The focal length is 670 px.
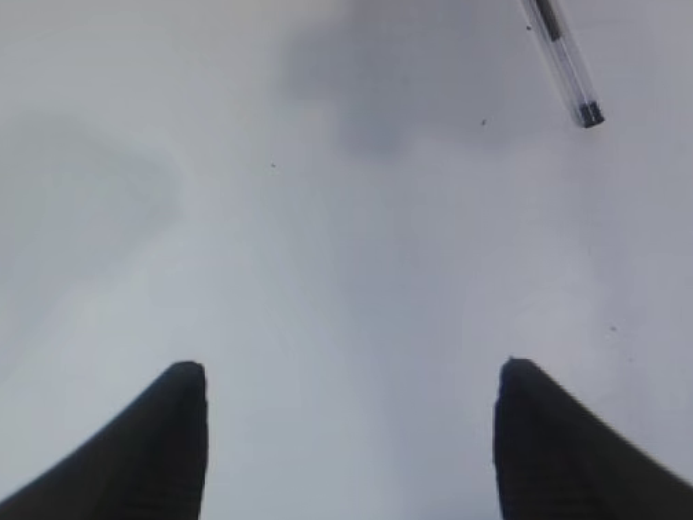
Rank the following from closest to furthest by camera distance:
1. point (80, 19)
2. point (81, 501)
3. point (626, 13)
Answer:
point (81, 501), point (80, 19), point (626, 13)

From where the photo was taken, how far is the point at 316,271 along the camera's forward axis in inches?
10.39

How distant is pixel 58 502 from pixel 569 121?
0.791 feet

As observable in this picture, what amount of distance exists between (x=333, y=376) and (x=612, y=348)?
11.5cm

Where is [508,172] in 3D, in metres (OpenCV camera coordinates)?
(0.064, -0.035, 0.268)

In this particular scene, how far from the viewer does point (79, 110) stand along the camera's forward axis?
0.25m

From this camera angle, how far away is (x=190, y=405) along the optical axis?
0.11 m

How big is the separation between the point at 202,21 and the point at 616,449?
0.21m

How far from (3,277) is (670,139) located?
26.4cm

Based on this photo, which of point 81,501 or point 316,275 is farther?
point 316,275

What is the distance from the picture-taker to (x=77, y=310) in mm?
256

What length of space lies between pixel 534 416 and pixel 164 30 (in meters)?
0.20

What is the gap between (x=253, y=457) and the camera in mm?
269

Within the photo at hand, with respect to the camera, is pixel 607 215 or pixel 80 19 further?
pixel 607 215

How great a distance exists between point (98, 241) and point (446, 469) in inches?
6.44

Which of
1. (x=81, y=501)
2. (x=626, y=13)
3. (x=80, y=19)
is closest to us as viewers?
(x=81, y=501)

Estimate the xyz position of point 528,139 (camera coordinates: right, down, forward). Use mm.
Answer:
(72, -48, 268)

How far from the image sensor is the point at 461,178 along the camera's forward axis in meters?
0.27

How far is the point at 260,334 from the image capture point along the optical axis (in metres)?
0.26

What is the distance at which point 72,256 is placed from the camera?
0.25 metres

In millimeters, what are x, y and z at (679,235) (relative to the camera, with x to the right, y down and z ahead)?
(136, -10, 279)

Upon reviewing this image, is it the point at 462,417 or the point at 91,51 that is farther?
the point at 462,417

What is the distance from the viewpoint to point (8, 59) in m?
0.24
